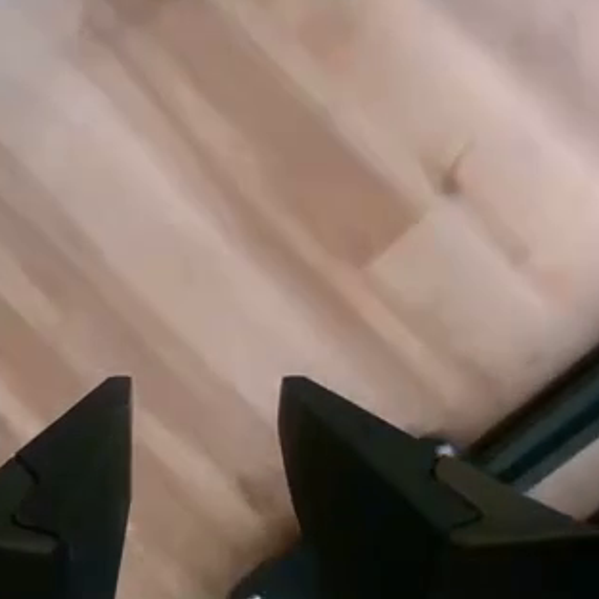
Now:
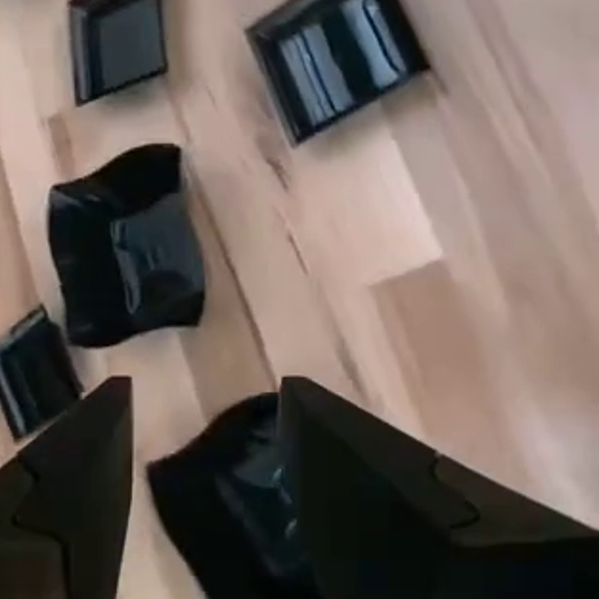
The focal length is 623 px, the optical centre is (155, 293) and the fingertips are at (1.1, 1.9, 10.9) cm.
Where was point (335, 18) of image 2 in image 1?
out of view
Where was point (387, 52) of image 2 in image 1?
out of view
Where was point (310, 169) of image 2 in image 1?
out of view
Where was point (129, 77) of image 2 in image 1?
out of view
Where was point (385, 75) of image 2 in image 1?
out of view
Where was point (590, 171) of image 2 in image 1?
[57, 192]
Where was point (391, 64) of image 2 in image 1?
out of view
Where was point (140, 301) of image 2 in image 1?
out of view
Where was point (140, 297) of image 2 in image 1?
out of view
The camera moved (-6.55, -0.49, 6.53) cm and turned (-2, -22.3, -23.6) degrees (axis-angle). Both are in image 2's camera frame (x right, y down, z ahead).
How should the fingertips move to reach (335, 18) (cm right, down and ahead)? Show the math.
In image 1: out of view, so can't triangulate
Depth ≈ 25.9 cm
Right of the camera = (x − centre x) × depth ÷ focal length = (335 − 155) × 25.9 ÷ 623 = 7.5 cm
Down from the camera = (y − centre y) × depth ÷ focal length = (18 − 293) × 25.9 ÷ 623 = -11.4 cm
From the fingertips = (right, down, depth) − fingertips = (7.5, -11.4, 25.9) − (1.1, 1.9, 10.9) = (6.4, -13.3, 15.0) cm
If I closed now, would that point be between the fingertips? no
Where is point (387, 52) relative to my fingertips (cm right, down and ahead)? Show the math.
In image 1: out of view, so can't triangulate
Depth ≈ 24.6 cm
Right of the camera = (x − centre x) × depth ÷ focal length = (387 − 155) × 24.6 ÷ 623 = 9.2 cm
Down from the camera = (y − centre y) × depth ÷ focal length = (52 − 293) × 24.6 ÷ 623 = -9.5 cm
From the fingertips = (right, down, depth) − fingertips = (9.2, -9.5, 24.6) − (1.1, 1.9, 10.9) = (8.1, -11.4, 13.7) cm
If I closed now, would that point be between the fingertips? no
